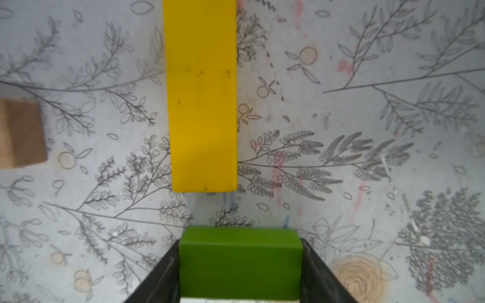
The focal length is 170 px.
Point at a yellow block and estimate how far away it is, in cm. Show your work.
Position in the image: (199, 22)
Edges: (168, 96), (236, 95)
Apparent size = sqrt((236 - 168)^2 + (96 - 95)^2) = 68 px
Real size: about 2.9 cm
Distance = focal length * real size / apparent size = 170 * 2.9 / 68 = 7.2 cm
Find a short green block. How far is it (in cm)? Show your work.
Position in the image: (236, 263)
Edges: (179, 261), (301, 265)
Apparent size = sqrt((301 - 179)^2 + (265 - 261)^2) = 122 px
Real size: about 5.8 cm
Distance = focal length * real size / apparent size = 170 * 5.8 / 122 = 8.1 cm
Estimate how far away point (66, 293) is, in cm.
9.9
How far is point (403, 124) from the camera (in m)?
0.090
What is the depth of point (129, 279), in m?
0.099
